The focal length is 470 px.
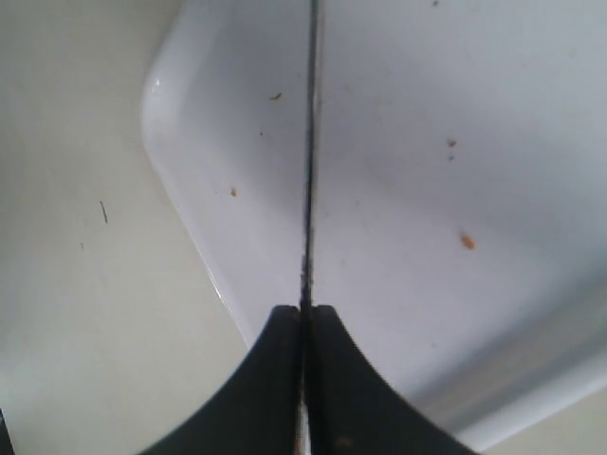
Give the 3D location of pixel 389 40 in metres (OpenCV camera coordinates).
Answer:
(0.028, -0.054, 0.150)

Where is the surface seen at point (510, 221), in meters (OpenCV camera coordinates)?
(0.056, 0.003, 0.127)

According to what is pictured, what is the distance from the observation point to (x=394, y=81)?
149mm

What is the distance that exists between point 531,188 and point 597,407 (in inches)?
2.21

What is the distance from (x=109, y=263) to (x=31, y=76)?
15.7cm

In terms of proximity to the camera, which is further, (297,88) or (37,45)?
(37,45)

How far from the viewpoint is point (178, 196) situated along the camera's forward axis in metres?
0.218

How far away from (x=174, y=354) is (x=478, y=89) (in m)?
0.176

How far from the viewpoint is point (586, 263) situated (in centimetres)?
11.6

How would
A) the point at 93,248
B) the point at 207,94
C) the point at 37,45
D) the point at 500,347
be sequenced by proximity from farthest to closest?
the point at 37,45 > the point at 93,248 > the point at 207,94 > the point at 500,347

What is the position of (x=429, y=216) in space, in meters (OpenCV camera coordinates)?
(0.039, 0.002, 0.142)

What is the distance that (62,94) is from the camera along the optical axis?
29.5 centimetres

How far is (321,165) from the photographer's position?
0.167 metres

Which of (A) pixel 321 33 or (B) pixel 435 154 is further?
(A) pixel 321 33

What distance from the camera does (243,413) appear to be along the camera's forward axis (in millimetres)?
70

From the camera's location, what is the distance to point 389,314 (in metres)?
0.151

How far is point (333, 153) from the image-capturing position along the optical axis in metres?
0.164

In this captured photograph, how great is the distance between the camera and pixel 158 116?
0.735 ft

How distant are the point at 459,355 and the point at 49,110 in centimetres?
29.0

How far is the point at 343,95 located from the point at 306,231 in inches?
1.98

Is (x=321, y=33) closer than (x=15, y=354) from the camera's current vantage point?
Yes

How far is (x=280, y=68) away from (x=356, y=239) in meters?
0.073

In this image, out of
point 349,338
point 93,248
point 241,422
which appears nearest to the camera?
point 241,422
